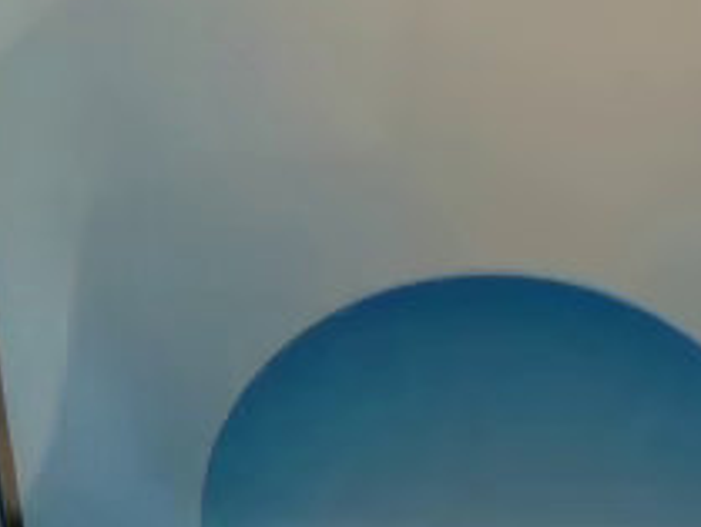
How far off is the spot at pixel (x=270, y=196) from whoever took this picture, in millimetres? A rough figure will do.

~75 millimetres

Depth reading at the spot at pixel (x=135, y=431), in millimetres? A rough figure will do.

~83 millimetres

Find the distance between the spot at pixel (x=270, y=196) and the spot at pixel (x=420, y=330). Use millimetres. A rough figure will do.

~14 millimetres

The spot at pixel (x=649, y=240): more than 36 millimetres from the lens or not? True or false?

true

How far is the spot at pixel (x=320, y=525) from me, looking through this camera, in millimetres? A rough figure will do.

~83 millimetres

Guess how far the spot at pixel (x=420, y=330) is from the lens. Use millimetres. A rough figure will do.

~77 millimetres

